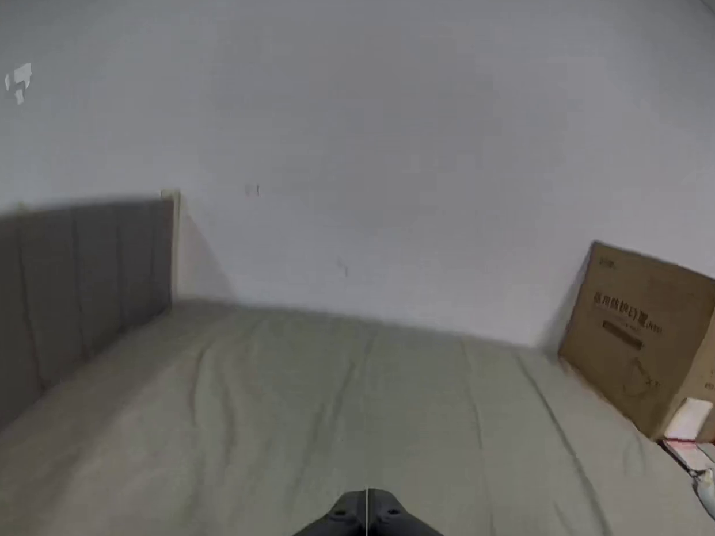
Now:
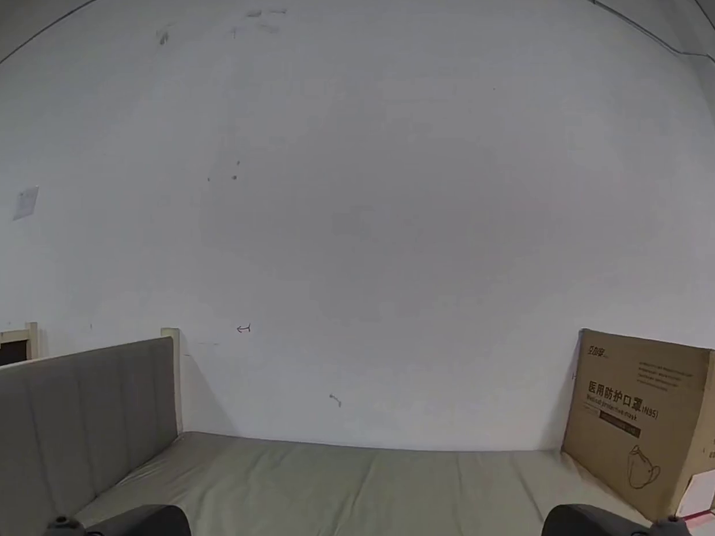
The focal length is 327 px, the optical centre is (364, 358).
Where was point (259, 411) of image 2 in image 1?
[261, 276]
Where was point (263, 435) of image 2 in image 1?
[263, 302]
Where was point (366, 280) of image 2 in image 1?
[388, 149]
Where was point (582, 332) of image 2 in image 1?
[594, 243]
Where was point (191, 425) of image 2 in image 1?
[188, 289]
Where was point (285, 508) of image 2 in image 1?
[292, 365]
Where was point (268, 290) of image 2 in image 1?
[282, 150]
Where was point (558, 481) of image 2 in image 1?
[558, 379]
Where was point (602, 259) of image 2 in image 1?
[623, 179]
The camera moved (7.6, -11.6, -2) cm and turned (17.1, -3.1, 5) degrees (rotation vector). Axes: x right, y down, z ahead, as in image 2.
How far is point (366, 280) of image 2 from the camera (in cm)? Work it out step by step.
Match in image 1: (388, 149)
Lens distortion: too large to triangulate
Depth by eye ~ 106.6 cm
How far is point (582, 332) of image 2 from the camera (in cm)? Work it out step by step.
Match in image 1: (594, 243)
Lens distortion: too large to triangulate
Depth by eye ~ 111.0 cm
